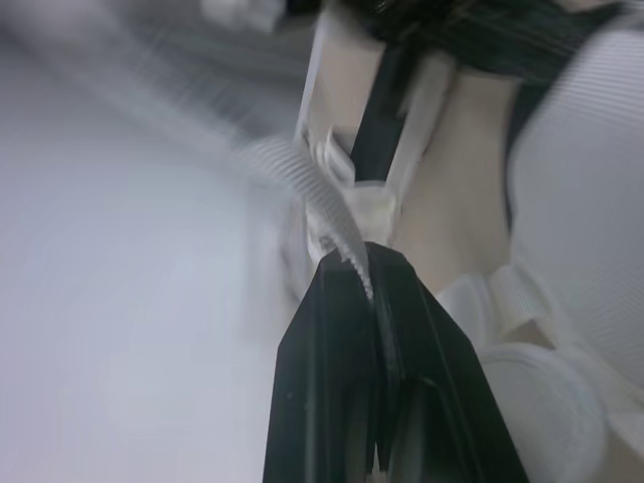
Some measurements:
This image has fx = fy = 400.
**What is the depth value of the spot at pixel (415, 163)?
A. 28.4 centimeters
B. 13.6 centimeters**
A

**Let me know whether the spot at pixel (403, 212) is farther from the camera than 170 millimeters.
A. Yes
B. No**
A

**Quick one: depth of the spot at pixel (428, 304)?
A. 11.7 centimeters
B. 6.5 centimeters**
B

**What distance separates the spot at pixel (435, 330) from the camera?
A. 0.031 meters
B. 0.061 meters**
B

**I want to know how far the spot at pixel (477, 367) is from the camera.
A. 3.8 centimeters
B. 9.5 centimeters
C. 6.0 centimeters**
C

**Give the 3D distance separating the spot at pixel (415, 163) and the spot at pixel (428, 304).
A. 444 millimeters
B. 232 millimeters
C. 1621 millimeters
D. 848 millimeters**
B

